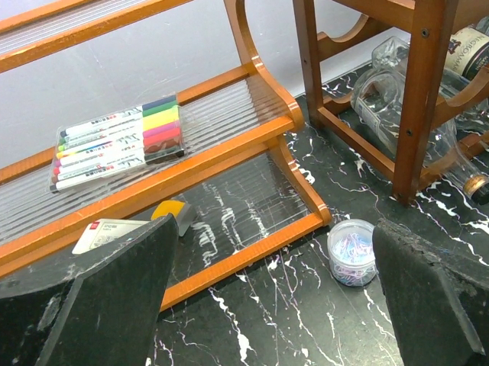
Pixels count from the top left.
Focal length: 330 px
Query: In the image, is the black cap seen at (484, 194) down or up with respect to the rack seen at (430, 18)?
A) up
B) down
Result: B
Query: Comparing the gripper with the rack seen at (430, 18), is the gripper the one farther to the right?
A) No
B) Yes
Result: A
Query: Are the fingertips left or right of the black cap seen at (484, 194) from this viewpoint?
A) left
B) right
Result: A
